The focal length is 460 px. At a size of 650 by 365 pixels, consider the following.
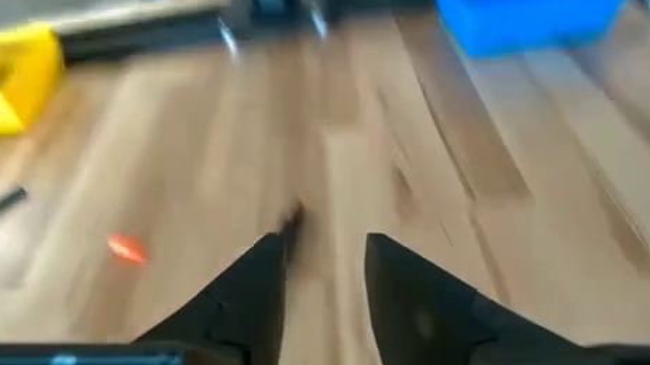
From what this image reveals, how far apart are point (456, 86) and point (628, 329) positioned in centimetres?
23.5

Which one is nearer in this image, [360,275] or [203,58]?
[360,275]

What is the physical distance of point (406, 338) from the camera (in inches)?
3.12

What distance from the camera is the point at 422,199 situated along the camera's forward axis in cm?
32.2

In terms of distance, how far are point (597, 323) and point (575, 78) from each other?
231 millimetres

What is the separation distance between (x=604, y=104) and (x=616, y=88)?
2.6 centimetres

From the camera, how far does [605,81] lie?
0.389 meters

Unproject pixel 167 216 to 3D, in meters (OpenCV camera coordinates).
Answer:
(-0.121, 0.026, 0.341)

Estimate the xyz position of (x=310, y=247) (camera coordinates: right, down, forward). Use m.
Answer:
(-0.010, 0.043, 0.304)

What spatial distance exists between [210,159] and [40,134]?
0.211 metres

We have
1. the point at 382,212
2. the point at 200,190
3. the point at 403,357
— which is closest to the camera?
the point at 403,357

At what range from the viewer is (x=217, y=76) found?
482mm

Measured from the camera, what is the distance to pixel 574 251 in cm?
27.8

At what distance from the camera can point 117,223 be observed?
341 mm

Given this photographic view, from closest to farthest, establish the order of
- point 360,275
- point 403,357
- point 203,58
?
point 403,357 → point 360,275 → point 203,58

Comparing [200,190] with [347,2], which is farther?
[347,2]

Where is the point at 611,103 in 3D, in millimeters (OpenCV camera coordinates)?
(221, -61, 368)

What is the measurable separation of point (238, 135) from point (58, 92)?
0.876ft

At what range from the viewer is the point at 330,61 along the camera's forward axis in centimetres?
47.2

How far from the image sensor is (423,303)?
0.237 ft

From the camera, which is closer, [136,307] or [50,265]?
[136,307]

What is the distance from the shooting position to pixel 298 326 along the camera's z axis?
26.3cm

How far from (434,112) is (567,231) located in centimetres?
14.5
